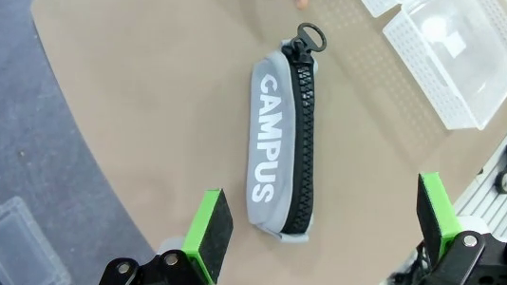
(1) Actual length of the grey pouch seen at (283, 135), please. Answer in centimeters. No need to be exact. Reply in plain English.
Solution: The longest side of the grey pouch seen at (283, 135) is approximately 21 centimeters.
